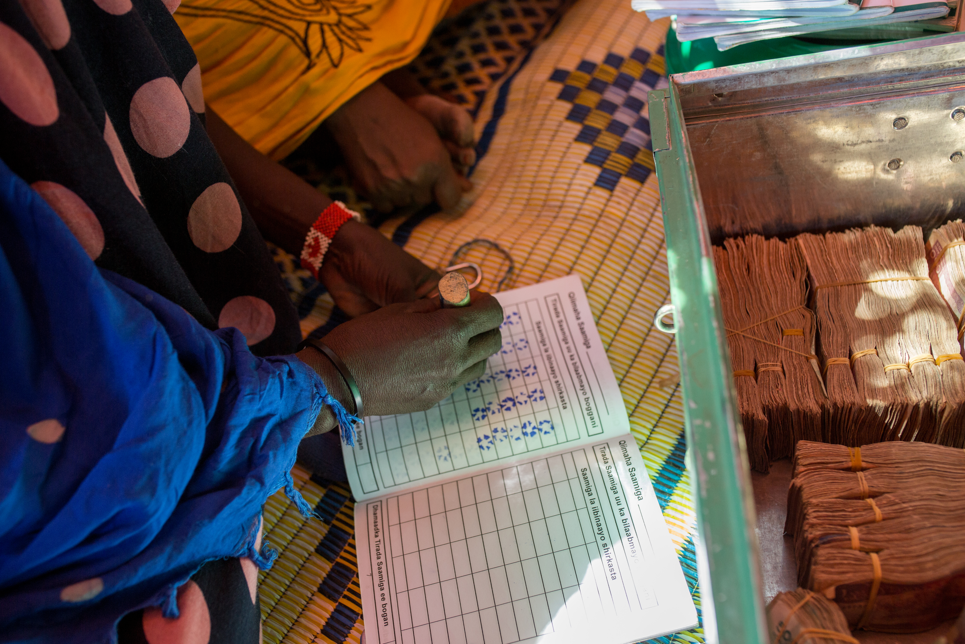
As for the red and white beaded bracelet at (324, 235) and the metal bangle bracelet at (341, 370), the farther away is the red and white beaded bracelet.
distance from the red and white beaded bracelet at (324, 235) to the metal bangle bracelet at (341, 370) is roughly 5 in
